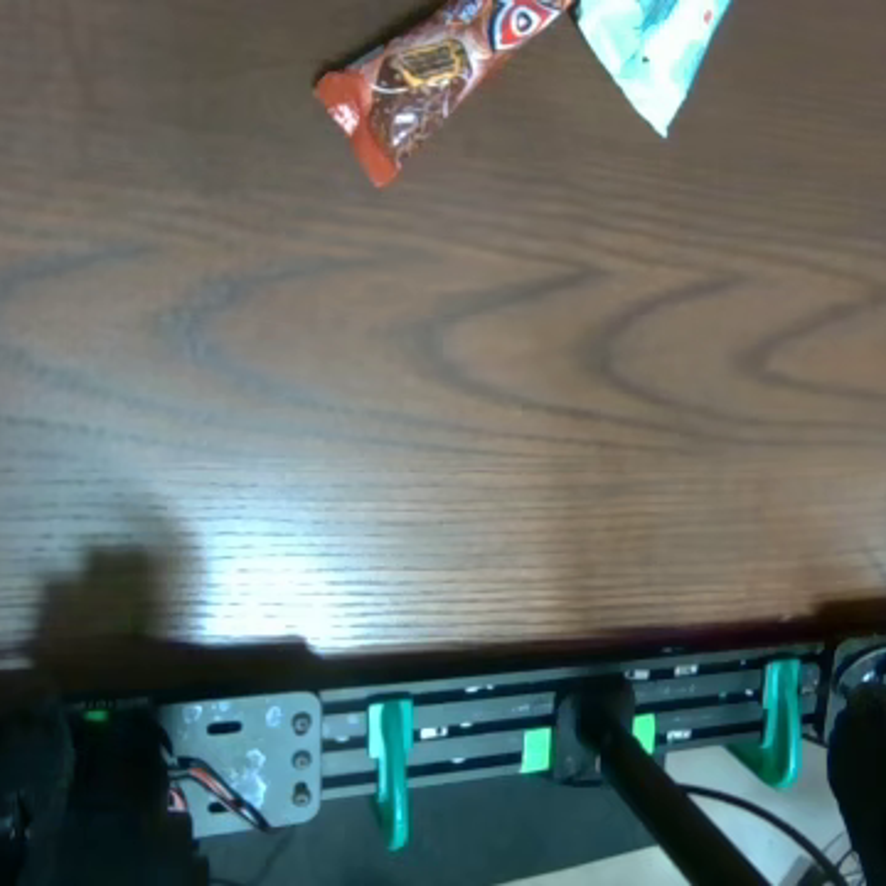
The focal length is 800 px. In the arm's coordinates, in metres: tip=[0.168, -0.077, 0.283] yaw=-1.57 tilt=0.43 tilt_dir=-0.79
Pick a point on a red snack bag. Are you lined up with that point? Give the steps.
Red snack bag: at (397, 94)
Spot straight below the gripper: (252, 418)
Gap right in the image: about 0.064 m
Gap up in the image: about 0.144 m
Image right, in the arm's axes = (cos(yaw), sin(yaw)) = (cos(-1.57), sin(-1.57)) = (0.001, -1.000)
Image up, in the arm's axes = (-sin(yaw), cos(yaw)) = (1.000, 0.001)
Move = gap right * image right + gap up * image up = 0.064 * (0.001, -1.000) + 0.144 * (1.000, 0.001) = (0.144, -0.064) m
Goal = tip + move = (0.168, -0.077) + (0.144, -0.064) = (0.312, -0.141) m
Length of the move = sqrt(0.144^2 + (-0.064)^2) = 0.158 m
Lined up (within 0.02 m)? 0.158 >= 0.02, so no
